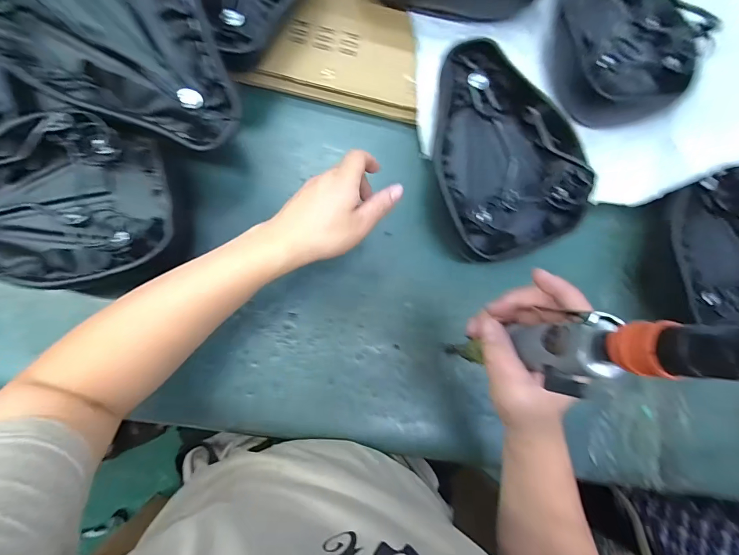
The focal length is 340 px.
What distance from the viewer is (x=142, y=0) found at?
13.30 inches

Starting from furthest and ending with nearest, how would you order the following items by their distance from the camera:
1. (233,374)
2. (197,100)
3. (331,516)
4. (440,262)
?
(440,262) → (233,374) → (197,100) → (331,516)

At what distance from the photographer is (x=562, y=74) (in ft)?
1.65

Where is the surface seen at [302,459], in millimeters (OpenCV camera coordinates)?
(-70, 189, 358)

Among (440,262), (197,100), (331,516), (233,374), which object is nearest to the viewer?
(331,516)

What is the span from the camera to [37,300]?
0.46 metres

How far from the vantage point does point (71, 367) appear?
0.26 metres

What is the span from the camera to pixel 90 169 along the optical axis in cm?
38.0

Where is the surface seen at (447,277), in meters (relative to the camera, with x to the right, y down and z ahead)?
(0.105, 0.000, 0.465)

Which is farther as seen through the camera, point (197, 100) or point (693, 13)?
point (693, 13)

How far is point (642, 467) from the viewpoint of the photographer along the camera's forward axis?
45.3 centimetres

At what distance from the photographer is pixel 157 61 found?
34.7 cm

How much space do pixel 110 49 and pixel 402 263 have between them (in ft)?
1.23

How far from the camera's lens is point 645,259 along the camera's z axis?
48.1cm

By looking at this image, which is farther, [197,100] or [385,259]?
[385,259]

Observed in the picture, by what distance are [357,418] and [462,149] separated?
362 millimetres

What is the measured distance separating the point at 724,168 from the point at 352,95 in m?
0.49

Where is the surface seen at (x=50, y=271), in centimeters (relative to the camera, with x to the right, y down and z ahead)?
(-34.2, -0.6, 36.9)

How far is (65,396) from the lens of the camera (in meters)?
0.26

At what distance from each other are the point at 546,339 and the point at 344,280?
271mm

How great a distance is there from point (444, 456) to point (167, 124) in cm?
51.3

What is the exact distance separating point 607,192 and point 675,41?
19.4 centimetres
